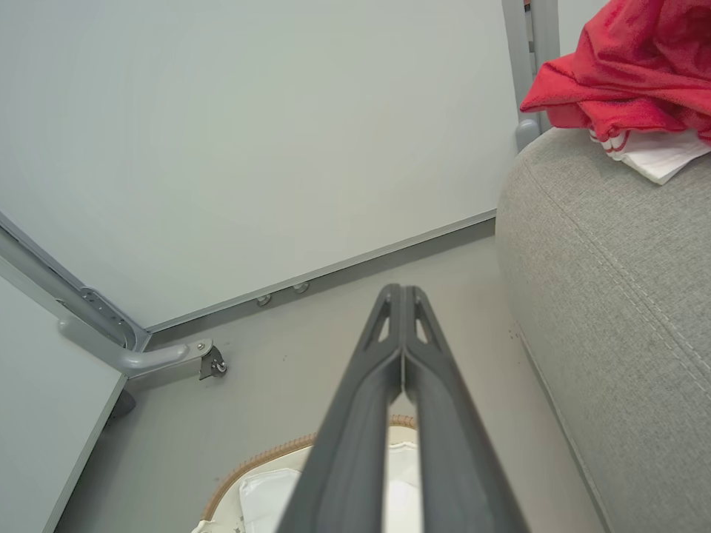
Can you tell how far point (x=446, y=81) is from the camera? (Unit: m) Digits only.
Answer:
0.626
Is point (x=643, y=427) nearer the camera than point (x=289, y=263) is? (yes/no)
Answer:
yes
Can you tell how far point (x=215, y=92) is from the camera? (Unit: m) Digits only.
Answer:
0.649
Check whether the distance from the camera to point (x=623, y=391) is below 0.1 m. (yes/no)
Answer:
no
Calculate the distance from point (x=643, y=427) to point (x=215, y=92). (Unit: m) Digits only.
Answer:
0.711
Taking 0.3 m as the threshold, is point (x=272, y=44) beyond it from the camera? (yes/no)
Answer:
yes
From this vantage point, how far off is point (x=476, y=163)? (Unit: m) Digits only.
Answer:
0.702
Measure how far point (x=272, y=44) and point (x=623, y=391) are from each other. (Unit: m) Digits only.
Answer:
0.645
